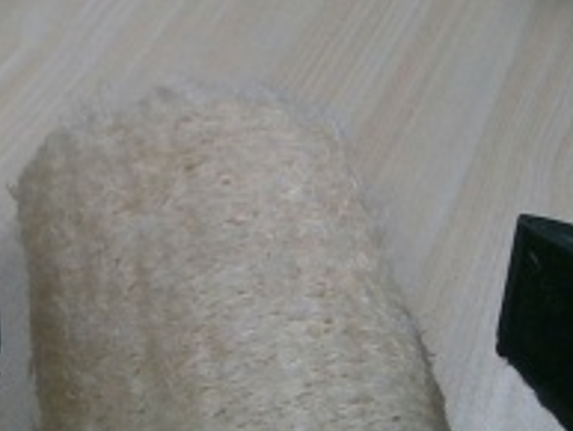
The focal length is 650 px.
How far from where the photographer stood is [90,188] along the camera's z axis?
9.2 cm

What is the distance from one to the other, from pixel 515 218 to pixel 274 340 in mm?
109

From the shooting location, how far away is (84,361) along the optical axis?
0.276 ft

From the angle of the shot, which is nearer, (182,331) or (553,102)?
(182,331)

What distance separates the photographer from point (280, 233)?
3.60 inches

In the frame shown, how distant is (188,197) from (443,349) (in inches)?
3.33

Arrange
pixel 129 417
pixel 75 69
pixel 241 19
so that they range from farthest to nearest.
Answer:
pixel 241 19
pixel 75 69
pixel 129 417

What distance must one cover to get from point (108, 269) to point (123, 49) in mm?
109

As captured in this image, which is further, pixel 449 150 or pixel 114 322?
pixel 449 150

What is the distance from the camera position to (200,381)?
0.260 feet

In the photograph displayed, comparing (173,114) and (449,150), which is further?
(449,150)

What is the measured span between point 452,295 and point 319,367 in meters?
0.084

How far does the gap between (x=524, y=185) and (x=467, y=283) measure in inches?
1.40

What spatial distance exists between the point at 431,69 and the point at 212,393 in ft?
0.468

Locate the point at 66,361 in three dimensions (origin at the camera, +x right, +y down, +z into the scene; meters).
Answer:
(-0.030, 0.020, 0.086)

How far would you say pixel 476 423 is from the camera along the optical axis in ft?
0.474

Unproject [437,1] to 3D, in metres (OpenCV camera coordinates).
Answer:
(0.047, -0.068, 0.211)

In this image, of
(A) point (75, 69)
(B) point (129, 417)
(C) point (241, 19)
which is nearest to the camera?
(B) point (129, 417)

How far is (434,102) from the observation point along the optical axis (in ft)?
0.621

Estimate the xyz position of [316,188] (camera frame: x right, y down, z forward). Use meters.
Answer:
(0.004, -0.004, 0.098)

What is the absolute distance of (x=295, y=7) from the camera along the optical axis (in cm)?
19.9

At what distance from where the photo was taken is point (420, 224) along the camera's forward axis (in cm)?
16.8

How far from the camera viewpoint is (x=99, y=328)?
0.085 meters
